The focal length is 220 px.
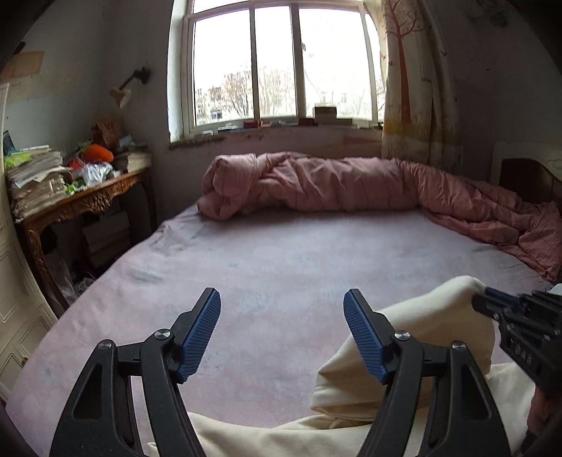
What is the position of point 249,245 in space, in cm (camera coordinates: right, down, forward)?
(-8.7, 3.1, 62.6)

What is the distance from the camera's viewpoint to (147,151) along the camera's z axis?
1.104 m

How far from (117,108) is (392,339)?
5.626 ft

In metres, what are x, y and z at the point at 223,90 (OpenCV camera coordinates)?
(-0.357, -0.916, 1.113)

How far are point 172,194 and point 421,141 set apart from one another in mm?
1455

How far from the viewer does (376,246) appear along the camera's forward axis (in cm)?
58.9

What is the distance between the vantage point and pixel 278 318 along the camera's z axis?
0.373 m

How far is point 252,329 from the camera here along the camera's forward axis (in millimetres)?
349

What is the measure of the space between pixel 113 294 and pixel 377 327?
567 millimetres

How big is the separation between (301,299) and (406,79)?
3.704 feet

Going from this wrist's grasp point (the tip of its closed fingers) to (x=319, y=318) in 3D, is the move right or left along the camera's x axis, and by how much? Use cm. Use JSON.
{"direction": "right", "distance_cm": 7.2}

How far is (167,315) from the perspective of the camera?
1.196ft

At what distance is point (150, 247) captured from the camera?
62.6 cm

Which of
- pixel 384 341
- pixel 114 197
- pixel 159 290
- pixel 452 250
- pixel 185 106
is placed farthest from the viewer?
pixel 185 106

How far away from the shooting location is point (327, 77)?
1.035 metres

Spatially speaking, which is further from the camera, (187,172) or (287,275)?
(187,172)

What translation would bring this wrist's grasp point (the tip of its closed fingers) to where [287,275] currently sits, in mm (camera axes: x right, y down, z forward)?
(19, 58, 360)

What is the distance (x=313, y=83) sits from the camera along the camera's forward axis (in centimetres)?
106.2

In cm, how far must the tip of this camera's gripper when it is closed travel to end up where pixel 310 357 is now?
22.7

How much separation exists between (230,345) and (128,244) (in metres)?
1.274

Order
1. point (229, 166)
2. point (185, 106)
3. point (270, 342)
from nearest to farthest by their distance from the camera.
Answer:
point (270, 342)
point (229, 166)
point (185, 106)

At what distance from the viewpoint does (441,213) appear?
2.315ft

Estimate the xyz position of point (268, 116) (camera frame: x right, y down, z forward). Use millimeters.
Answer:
(-69, -721, 1172)

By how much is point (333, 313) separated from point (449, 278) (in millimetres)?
337

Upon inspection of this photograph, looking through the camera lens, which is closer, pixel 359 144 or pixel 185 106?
pixel 359 144

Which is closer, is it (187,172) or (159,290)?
(159,290)

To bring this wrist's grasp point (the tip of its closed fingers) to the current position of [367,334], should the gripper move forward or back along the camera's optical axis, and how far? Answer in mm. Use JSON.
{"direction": "back", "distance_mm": 50}
